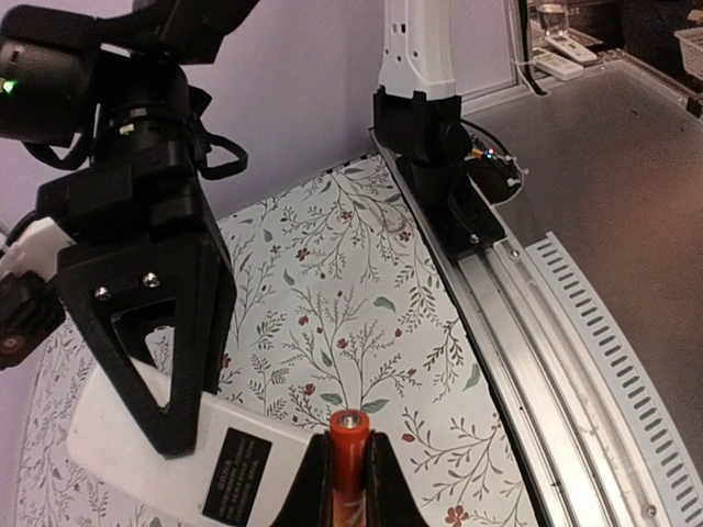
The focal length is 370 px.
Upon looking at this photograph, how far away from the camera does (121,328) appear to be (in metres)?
0.137

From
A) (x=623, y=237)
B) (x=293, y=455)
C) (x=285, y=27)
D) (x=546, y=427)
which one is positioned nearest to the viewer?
(x=293, y=455)

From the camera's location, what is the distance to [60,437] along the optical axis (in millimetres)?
399

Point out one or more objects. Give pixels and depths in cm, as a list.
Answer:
- reddish-orange cylindrical battery [349,438]: 8.7 cm
- flat white plastic remote control [111,440]: 11.2 cm

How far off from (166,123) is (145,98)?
0.020 metres

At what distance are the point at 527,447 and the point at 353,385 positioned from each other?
16.6 cm

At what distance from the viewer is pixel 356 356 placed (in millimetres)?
354

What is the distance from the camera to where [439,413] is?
293 millimetres

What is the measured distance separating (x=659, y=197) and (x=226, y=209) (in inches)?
25.62

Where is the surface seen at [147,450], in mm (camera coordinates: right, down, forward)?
(-74, 71, 113)

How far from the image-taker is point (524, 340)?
1.002 feet

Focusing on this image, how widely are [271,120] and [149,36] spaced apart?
1.335 ft

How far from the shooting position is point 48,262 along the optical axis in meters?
0.138

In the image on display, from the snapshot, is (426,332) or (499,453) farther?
(426,332)

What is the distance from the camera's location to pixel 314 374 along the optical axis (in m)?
0.355

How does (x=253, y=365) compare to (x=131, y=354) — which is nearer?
(x=131, y=354)

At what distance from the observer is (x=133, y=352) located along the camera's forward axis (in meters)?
0.140

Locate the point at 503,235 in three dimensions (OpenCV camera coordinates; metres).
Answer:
(0.166, -0.024, 0.378)
